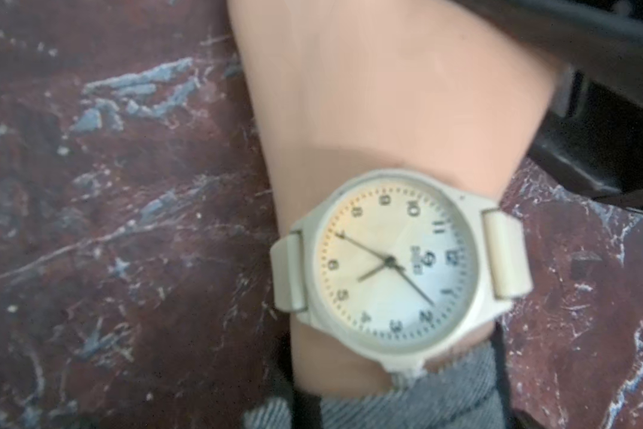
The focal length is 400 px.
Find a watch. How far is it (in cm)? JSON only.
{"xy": [402, 265], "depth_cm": 7.8}
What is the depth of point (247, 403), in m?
0.112
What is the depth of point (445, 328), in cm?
7.4
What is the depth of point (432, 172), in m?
0.087
